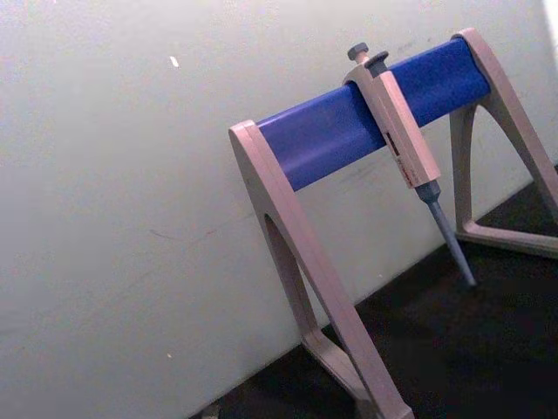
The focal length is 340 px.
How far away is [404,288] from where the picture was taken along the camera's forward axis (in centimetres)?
33.8

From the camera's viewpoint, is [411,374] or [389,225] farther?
[389,225]

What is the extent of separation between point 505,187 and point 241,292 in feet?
1.330

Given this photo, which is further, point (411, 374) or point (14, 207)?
point (14, 207)

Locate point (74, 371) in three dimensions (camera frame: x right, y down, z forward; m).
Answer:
(-0.226, 0.183, 0.373)

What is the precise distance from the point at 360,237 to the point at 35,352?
1.264ft

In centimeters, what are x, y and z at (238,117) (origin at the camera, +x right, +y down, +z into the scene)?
(-4.5, -9.3, 36.7)

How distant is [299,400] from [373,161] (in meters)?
0.279

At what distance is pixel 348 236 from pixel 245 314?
160 millimetres

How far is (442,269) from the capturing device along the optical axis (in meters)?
0.337

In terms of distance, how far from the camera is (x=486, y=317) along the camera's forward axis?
0.263 m

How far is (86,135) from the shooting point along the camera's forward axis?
1.068 ft

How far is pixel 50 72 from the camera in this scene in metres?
0.304

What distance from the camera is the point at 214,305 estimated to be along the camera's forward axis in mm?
405

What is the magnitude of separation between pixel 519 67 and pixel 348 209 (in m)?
0.315

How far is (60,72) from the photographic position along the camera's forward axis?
30.7cm

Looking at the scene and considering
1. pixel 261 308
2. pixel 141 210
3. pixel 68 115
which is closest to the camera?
pixel 68 115

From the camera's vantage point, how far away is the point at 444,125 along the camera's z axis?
1.478 ft

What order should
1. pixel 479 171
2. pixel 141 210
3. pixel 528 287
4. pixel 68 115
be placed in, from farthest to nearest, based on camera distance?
pixel 479 171, pixel 141 210, pixel 68 115, pixel 528 287

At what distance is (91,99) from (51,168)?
76mm

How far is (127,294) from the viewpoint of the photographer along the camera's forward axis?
1.222 feet

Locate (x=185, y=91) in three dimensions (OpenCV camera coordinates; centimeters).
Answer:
(-9.6, -11.3, 34.4)

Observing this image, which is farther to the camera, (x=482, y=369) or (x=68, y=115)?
(x=68, y=115)
